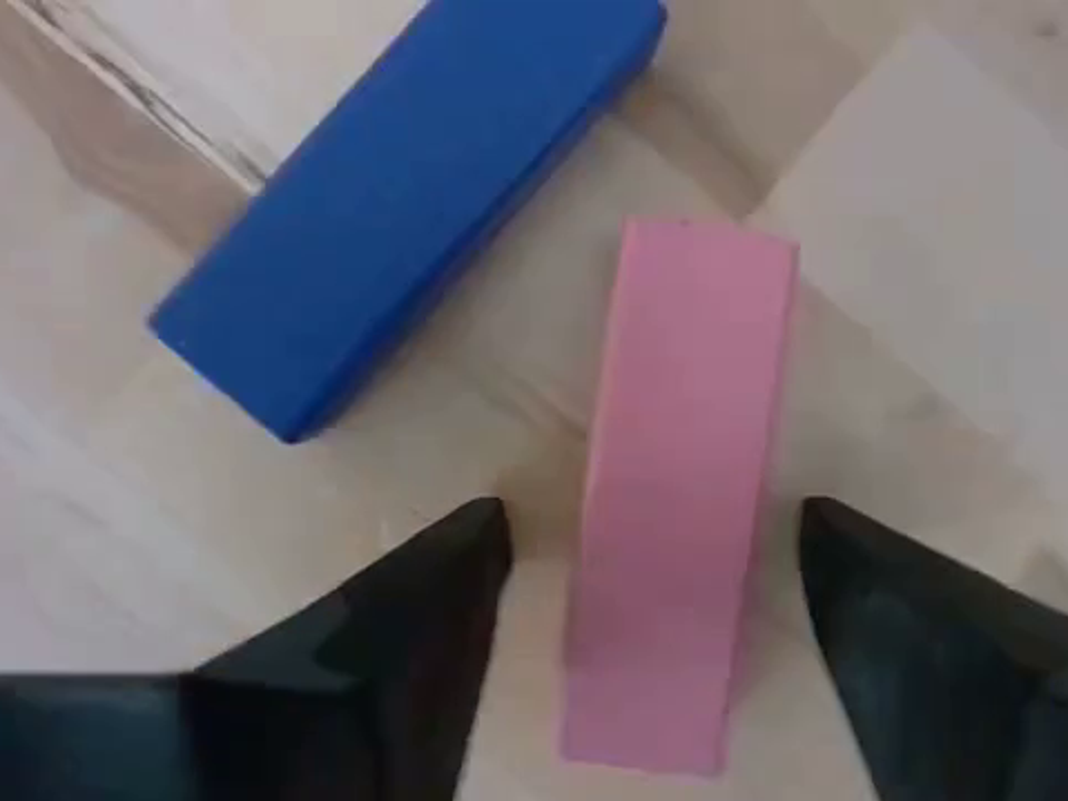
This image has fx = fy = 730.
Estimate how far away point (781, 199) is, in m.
0.104
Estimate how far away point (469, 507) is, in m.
0.099
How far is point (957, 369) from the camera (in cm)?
10.7
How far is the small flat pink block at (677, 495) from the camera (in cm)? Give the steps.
Physical size ≈ 2.1 cm
Edge pixels: (584, 482), (758, 507)
Apparent size = sqrt((758 - 584)^2 + (507 - 482)^2) = 176 px
Depth = focal length * physical size / apparent size = 730 * 2.1 / 176 = 8.7 cm
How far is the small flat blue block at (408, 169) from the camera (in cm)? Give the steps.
Physical size ≈ 2.4 cm
Edge pixels: (336, 105), (488, 239)
Apparent size = sqrt((488 - 336)^2 + (239 - 105)^2) = 203 px
Depth = focal length * physical size / apparent size = 730 * 2.4 / 203 = 8.6 cm
